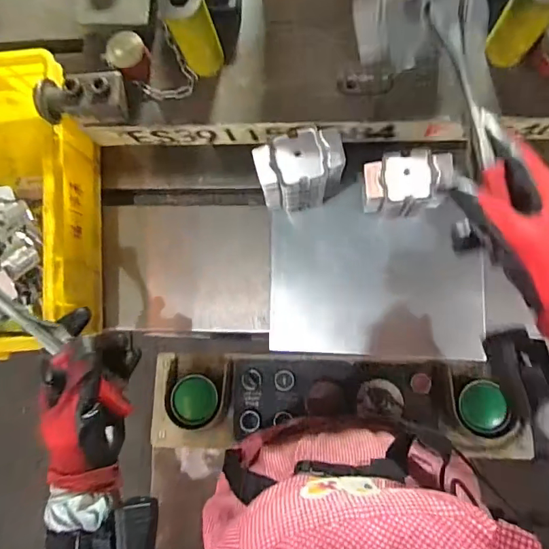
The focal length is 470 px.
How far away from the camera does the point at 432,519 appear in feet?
0.947

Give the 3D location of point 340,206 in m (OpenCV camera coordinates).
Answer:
(0.085, -0.089, 0.609)

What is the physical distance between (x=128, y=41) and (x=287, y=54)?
0.165 meters

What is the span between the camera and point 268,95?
0.504 meters

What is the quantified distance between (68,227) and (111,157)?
0.430 ft

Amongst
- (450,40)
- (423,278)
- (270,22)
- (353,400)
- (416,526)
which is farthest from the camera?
(353,400)

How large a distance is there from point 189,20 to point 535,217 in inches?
13.26

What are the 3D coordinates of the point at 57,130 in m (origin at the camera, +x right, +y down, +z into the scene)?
(-0.247, -0.164, 0.538)

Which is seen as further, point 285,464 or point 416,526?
point 285,464

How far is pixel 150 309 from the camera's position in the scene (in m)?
0.624

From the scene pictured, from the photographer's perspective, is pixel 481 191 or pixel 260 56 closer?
pixel 481 191

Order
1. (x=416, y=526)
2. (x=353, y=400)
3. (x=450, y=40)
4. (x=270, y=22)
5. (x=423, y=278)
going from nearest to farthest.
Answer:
(x=416, y=526), (x=450, y=40), (x=270, y=22), (x=423, y=278), (x=353, y=400)

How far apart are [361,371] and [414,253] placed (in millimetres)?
205

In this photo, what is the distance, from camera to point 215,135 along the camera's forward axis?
53.2 centimetres

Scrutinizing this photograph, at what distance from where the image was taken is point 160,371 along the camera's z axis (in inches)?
29.03

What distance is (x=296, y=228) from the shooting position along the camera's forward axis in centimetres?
61.6

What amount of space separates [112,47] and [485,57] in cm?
38.4

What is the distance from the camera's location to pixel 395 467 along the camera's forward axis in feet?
1.485

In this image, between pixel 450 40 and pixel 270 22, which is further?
pixel 270 22

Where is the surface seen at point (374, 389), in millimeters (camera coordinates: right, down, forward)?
(148, 171, 695)

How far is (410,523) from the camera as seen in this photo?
0.941 ft

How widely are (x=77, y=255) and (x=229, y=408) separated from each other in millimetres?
321

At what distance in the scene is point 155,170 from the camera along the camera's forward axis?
64.5cm
